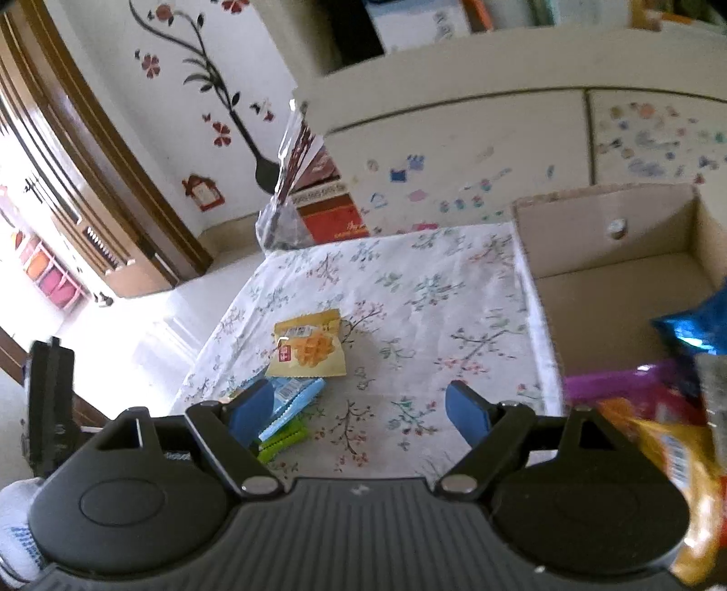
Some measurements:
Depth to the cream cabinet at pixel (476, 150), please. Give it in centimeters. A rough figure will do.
About 28 centimeters from the camera.

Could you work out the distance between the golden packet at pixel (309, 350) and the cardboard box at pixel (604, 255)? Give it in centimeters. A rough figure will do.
roughly 26 centimeters

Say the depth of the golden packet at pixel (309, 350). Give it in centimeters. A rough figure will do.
Roughly 29 centimeters from the viewpoint.

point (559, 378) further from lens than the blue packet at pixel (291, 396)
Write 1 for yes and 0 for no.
0

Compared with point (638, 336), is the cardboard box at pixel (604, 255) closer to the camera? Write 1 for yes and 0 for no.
0

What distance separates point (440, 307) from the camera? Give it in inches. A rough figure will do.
Its depth is about 11 inches.

